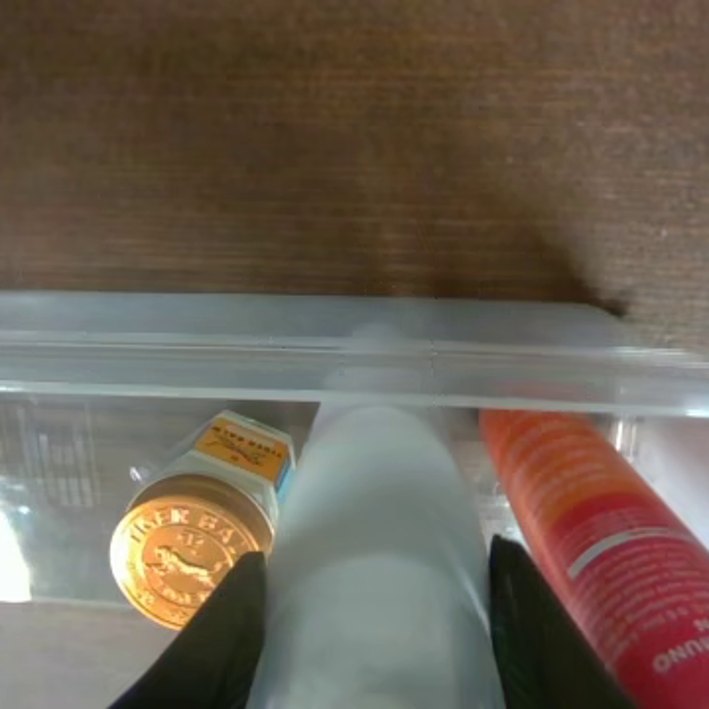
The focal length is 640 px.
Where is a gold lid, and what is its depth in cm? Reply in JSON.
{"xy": [192, 524], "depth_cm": 15.2}
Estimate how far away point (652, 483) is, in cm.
19.8
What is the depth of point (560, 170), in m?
0.176
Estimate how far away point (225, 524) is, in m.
0.151
